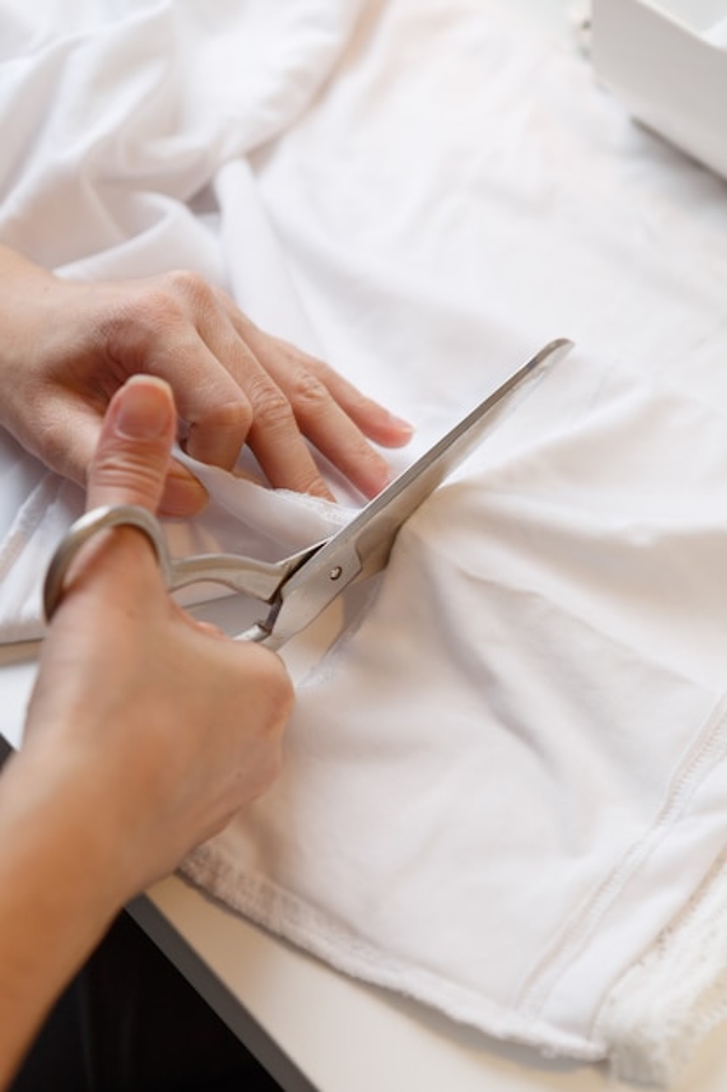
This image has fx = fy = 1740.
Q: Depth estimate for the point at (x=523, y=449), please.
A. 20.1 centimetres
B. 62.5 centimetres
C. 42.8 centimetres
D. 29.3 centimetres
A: B
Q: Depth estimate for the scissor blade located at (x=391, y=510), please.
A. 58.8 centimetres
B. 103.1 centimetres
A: A
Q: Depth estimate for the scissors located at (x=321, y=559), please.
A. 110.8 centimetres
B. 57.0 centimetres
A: B
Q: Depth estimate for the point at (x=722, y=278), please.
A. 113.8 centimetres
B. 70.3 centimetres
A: B
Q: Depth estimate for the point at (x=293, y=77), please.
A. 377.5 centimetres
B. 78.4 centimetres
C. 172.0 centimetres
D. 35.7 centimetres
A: B
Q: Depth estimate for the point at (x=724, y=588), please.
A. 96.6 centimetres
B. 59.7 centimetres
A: B
